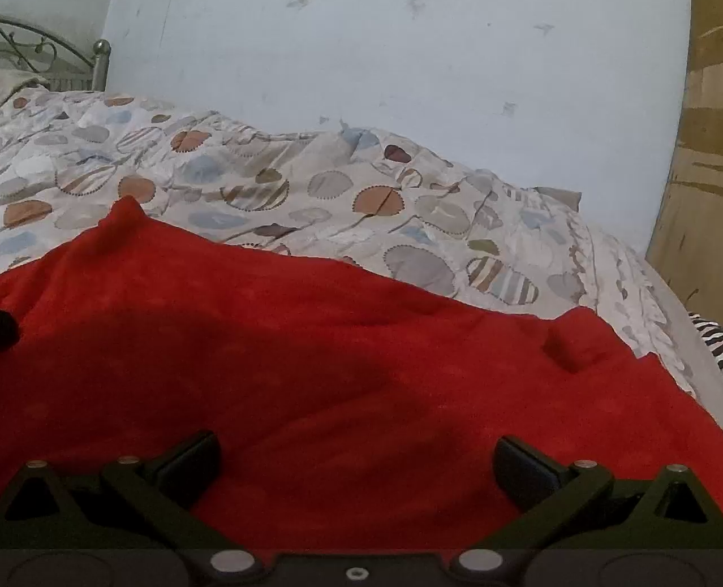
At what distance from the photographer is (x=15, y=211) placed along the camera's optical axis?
376mm

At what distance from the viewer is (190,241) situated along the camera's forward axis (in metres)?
0.30

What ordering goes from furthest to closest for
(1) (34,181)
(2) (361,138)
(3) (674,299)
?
(2) (361,138)
(3) (674,299)
(1) (34,181)

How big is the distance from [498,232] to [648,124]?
1156 mm

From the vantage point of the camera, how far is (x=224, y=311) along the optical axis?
8.47 inches

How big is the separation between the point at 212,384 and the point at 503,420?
0.420 ft

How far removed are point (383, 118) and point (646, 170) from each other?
3.073 feet

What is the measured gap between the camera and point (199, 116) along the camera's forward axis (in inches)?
24.81

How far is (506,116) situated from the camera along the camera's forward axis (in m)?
1.26

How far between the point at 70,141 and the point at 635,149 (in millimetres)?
1557

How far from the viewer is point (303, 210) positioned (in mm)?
481

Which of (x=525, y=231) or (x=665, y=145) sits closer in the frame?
(x=525, y=231)

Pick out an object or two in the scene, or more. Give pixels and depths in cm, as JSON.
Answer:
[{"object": "pale wall", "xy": [409, 61], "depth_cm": 127.2}]

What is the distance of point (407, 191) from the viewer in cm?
52.3

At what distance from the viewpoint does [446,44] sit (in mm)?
1227

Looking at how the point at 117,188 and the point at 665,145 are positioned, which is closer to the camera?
the point at 117,188

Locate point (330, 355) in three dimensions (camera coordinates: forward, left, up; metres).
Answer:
(0.197, 0.015, -0.029)

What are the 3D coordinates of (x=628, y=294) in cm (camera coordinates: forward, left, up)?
(42.8, -31.4, 0.7)
